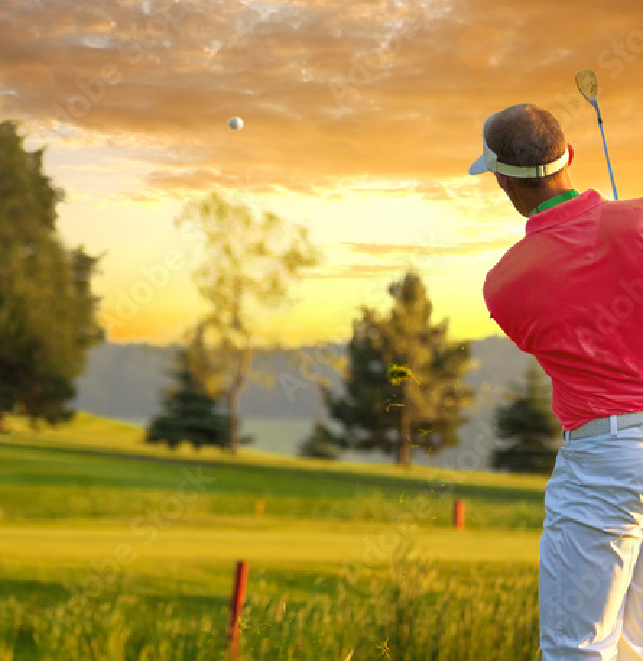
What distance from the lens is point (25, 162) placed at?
61263 millimetres

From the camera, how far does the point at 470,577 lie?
46.5ft

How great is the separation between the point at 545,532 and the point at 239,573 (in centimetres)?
684

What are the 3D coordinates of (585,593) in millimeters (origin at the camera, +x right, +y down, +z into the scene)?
(853, 852, 4371)

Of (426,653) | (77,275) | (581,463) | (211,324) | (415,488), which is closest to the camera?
(581,463)

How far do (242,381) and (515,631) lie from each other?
35.0m

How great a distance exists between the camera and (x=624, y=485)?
14.2 feet

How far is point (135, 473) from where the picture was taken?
126 feet

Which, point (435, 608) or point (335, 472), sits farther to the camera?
point (335, 472)

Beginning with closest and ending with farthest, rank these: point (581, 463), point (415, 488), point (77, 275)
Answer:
point (581, 463), point (415, 488), point (77, 275)

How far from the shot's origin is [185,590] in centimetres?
1441

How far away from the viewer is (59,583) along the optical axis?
14.2 m

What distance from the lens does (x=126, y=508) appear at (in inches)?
1153

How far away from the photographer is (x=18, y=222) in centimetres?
6040

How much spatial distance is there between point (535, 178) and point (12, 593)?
1067 cm

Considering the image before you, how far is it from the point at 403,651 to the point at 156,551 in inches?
232

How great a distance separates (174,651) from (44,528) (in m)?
9.68

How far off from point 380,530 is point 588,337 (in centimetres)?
1839

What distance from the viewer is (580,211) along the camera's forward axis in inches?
179

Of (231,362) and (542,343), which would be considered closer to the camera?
(542,343)

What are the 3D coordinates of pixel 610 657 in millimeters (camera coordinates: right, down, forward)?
(936, 1062, 4397)

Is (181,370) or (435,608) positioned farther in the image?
(181,370)

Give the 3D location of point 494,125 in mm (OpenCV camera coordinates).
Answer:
(597, -711, 4611)
